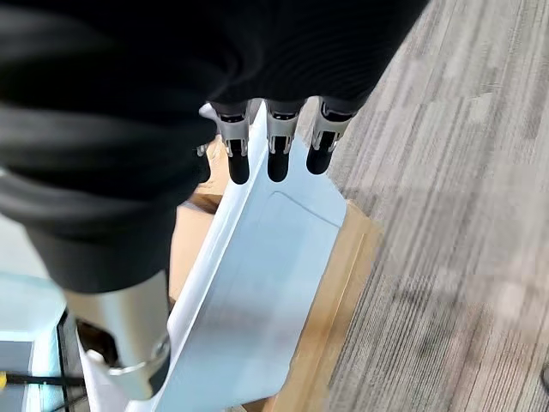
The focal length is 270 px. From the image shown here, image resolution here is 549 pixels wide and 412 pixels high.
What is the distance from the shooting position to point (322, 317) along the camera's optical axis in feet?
1.609

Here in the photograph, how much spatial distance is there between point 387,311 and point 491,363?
16.5cm

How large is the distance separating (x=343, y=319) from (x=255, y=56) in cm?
55.7

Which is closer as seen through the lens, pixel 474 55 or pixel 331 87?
pixel 331 87

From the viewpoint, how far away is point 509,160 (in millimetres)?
514

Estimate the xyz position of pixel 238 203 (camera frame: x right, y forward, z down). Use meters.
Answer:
(-0.026, 0.309, -0.018)

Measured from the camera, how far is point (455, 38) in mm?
707

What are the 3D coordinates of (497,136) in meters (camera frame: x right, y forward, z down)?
(0.477, 0.547, -0.168)

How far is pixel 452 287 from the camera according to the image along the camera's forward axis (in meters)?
0.479

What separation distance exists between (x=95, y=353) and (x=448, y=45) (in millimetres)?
971

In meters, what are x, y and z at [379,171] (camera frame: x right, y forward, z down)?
(0.296, 0.679, -0.120)

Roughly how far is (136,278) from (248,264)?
281 millimetres

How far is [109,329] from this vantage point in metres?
0.067

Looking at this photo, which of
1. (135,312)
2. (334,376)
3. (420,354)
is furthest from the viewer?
(334,376)

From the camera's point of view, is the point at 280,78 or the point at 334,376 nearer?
the point at 280,78

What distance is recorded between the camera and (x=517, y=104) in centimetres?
54.6

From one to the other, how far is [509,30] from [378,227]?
0.556 m

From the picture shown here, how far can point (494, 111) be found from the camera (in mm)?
570

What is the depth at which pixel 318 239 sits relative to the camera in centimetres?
43.9

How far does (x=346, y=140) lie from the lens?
798 millimetres

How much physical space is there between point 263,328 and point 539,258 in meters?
0.451

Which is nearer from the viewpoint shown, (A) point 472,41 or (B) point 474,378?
(B) point 474,378

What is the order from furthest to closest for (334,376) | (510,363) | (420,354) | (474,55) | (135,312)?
(474,55), (334,376), (420,354), (510,363), (135,312)
